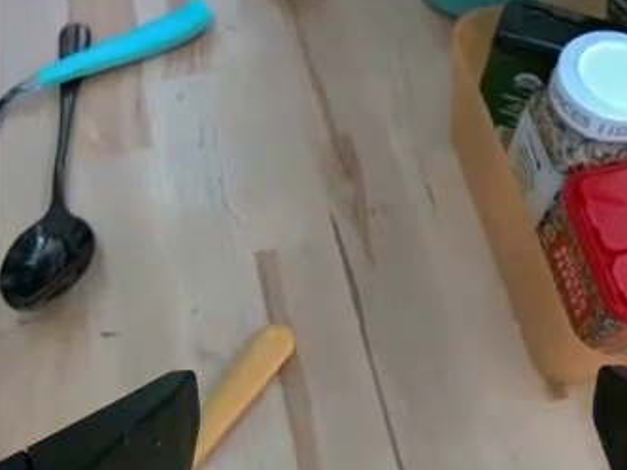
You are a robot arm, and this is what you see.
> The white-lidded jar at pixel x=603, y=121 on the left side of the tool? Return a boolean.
False
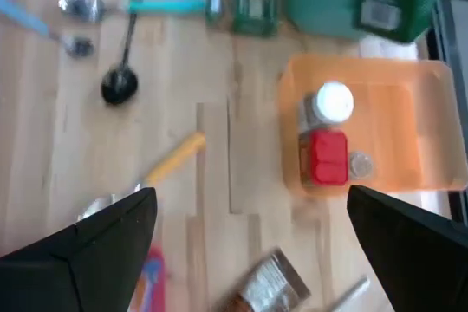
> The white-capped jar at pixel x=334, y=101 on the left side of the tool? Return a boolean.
False
